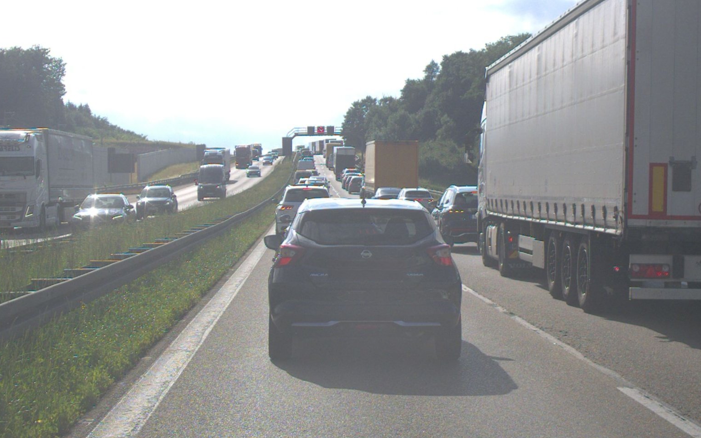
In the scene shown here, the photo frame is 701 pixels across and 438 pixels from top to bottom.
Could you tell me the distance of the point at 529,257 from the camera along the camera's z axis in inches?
1093

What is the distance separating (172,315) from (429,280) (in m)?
4.41

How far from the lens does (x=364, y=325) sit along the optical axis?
13525 mm

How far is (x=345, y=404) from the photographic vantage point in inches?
450

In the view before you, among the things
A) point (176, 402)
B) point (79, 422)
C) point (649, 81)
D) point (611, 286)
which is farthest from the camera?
point (611, 286)

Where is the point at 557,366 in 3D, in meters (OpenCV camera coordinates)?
(1.83, 1.30, 13.87)

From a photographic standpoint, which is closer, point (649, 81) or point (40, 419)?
point (40, 419)

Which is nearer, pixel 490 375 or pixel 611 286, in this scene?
pixel 490 375

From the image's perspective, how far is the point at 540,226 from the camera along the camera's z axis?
26.3 metres

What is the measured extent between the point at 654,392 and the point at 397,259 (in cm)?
258

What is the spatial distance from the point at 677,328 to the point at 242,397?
7538 millimetres

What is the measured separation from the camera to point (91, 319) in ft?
45.0

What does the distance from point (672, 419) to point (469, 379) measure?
2.53 metres

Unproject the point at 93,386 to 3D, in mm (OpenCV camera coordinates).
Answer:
(-1901, 1234, 11554)

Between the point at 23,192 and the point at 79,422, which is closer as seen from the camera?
the point at 79,422

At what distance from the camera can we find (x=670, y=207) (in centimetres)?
1709

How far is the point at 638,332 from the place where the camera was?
17479 mm

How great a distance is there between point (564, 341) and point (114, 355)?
5974mm

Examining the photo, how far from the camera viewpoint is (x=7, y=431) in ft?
30.0

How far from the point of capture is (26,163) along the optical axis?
205 ft

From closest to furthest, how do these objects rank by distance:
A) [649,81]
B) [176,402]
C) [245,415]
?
[245,415]
[176,402]
[649,81]

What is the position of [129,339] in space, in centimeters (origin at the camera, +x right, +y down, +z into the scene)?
(-197, 107, 1393)

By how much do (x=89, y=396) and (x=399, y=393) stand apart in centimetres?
239
